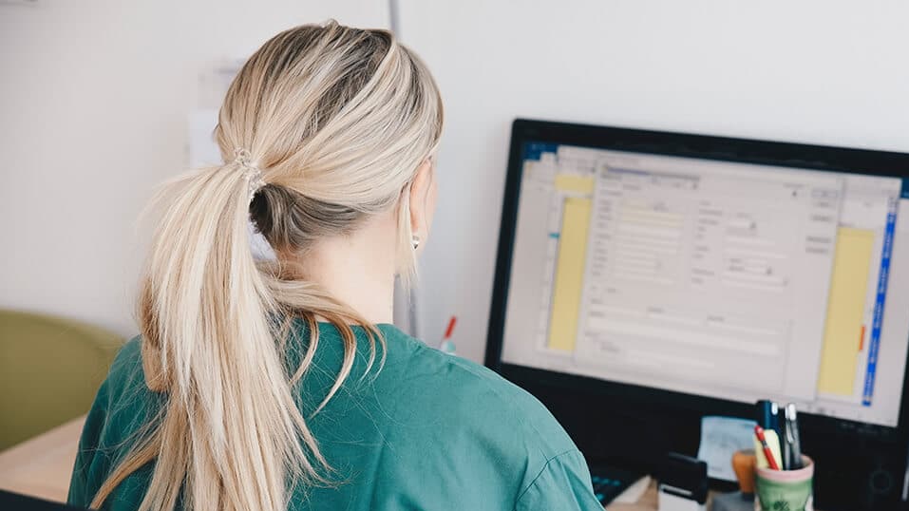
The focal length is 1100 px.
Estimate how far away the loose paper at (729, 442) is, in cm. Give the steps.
Edge pixels: (727, 416), (727, 481)
Actual size across the line of sight: about 8.4 cm
Size in the image = 481 - 416 = 65 px
Distance from the camera = focal length * actual size / size in the image = 1100 * 8.4 / 65 = 142.2 cm
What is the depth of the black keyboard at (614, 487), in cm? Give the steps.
Edge pixels: (590, 476), (642, 476)
Actual size across the line of sight: about 6.7 cm
Size in the image = 642 - 590 = 52 px
Distance from the camera = focal length * actual size / size in the image = 1100 * 6.7 / 52 = 141.7 cm
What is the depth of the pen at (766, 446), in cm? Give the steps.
Edge pixels: (763, 428), (769, 468)
Actual size across the line of sight: about 4.6 cm
Size in the image = sqrt((769 - 763)^2 + (468 - 428)^2) = 40 px
Distance from the camera = focal length * actual size / size in the image = 1100 * 4.6 / 40 = 126.5 cm
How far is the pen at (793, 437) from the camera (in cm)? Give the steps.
Edge pixels: (789, 403), (794, 469)
Actual size across the line of sight: about 7.5 cm
Size in the image = sqrt((794 - 789)^2 + (469 - 403)^2) = 66 px
Distance from the camera = focal length * actual size / size in the image = 1100 * 7.5 / 66 = 125.0 cm
